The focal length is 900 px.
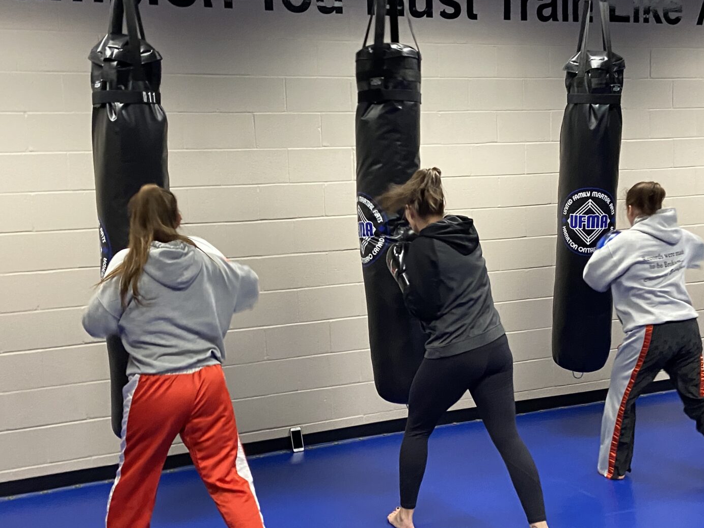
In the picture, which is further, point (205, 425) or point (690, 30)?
point (690, 30)

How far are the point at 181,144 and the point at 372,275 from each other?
4.29 feet

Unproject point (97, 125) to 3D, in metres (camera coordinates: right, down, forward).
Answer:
(-0.96, -0.52, 3.40)

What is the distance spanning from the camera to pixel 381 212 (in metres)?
3.68

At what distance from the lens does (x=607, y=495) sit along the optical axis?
3.97 meters

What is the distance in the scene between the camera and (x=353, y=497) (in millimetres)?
4098

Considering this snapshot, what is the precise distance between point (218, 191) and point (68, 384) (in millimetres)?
1188

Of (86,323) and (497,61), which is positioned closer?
(86,323)

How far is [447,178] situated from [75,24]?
6.93 feet

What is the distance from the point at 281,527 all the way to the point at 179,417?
3.22 feet

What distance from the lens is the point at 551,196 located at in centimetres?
540

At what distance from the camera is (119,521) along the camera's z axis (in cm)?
314

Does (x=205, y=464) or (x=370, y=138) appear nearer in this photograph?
(x=205, y=464)

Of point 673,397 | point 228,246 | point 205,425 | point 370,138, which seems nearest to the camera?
point 205,425

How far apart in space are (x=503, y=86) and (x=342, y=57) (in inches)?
40.2

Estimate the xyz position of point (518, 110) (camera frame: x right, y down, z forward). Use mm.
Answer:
(977, -895, 5261)

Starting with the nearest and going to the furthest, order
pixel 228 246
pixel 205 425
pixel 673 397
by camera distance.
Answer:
pixel 205 425 < pixel 228 246 < pixel 673 397

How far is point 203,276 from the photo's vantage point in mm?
3106

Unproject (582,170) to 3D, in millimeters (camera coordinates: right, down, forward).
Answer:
(1095, -441, 4260)

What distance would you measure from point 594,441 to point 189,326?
2648mm

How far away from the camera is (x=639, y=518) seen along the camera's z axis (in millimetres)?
3694

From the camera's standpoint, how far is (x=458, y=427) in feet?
17.0

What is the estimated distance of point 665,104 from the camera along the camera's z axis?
5.66 meters
